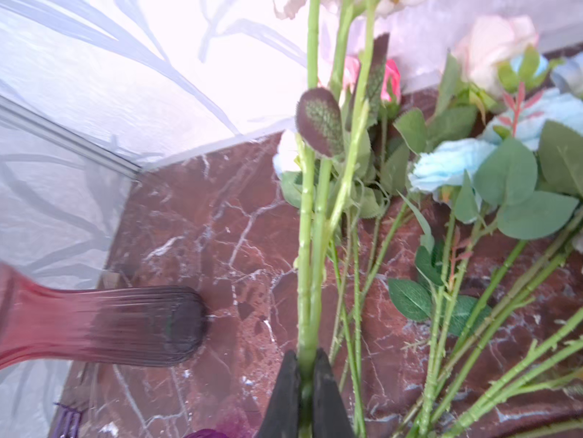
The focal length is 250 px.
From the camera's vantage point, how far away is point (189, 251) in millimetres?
448

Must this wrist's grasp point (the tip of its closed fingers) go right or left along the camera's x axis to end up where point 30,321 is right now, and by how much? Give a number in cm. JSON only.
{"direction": "left", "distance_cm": 23.4}

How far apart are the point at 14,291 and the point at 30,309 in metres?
0.020

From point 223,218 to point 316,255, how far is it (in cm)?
36.4

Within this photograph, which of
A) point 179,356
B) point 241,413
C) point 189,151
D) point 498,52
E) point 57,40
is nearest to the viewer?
point 498,52

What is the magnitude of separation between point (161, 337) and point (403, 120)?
1.183ft

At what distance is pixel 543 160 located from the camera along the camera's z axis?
0.165 metres

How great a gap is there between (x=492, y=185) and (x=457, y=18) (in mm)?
208

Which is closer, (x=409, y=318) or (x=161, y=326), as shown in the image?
(x=409, y=318)

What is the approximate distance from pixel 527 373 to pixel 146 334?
0.374 m

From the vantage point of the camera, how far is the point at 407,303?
0.713ft

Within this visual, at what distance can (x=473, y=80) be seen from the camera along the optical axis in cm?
22.1

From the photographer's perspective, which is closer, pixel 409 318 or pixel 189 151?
pixel 409 318

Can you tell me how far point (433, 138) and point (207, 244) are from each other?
14.18 inches

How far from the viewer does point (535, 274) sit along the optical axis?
0.607 feet

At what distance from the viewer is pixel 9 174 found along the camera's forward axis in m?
0.535

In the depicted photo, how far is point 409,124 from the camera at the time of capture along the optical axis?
206 mm

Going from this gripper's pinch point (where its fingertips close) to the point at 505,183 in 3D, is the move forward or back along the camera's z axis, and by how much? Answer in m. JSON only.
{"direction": "forward", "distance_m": 0.072}

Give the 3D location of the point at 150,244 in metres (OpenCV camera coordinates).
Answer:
(-0.291, 0.050, 0.525)

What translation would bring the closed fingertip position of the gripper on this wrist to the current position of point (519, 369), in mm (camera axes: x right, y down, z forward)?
(159, 49, 72)

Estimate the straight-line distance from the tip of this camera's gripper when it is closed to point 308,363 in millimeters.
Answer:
14

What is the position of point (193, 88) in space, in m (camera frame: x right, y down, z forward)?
(-0.163, -0.203, 0.419)

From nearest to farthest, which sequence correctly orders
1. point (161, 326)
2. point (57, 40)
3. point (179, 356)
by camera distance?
point (161, 326) < point (179, 356) < point (57, 40)

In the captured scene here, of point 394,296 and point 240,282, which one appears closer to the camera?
point 394,296

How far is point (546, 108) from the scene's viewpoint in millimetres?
169

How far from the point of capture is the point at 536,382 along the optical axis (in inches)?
6.63

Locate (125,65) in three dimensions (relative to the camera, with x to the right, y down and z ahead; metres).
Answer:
(-0.259, -0.225, 0.398)
